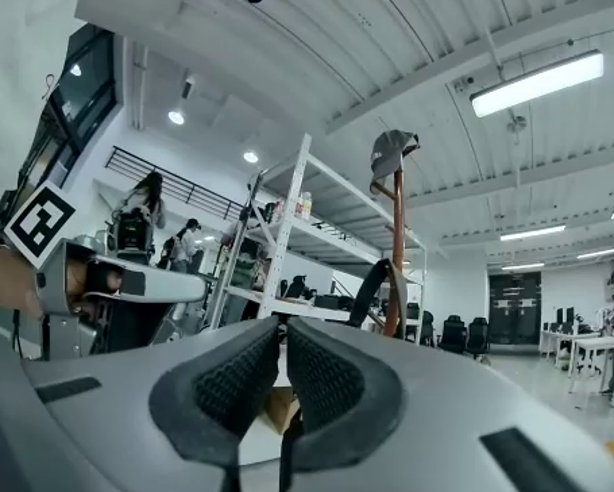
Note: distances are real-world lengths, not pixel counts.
The vector from pixel x=315, y=43 to pixel x=355, y=170 has a length of 1.81 meters.
When pixel x=315, y=43 and pixel x=300, y=88 are compared by distance to the camera, the closer is pixel x=315, y=43.
Relative to the camera, pixel x=250, y=35 sits at a depth of 1.12 meters.
Ranking pixel x=359, y=137 and pixel x=308, y=253 by depth, the farther comes out as pixel x=359, y=137.
The depth of pixel x=456, y=227 is 3.81 meters.
The depth of pixel x=355, y=170 is 2.80 meters.
